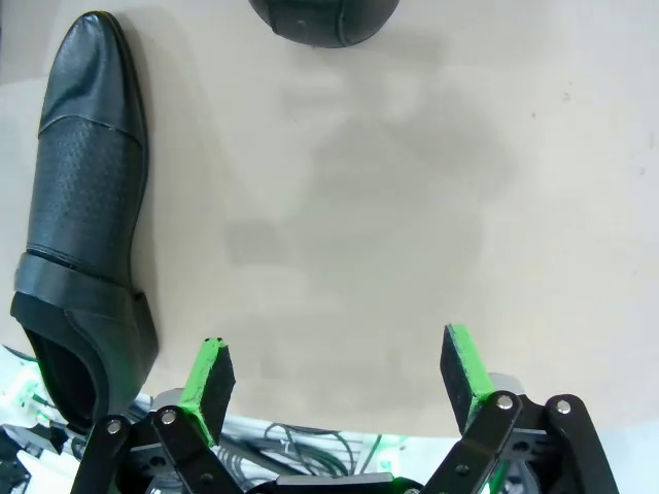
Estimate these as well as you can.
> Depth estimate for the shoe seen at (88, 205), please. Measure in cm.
17.0 cm.
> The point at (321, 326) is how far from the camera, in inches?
The camera is 10.1 in from the point at (321, 326).
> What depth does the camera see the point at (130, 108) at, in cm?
It's roughly 17.5 cm from the lens.
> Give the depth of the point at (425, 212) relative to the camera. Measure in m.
Around 0.214 m.
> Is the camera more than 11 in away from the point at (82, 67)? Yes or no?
no
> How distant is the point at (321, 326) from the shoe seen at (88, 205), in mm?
Best guess: 169 mm.
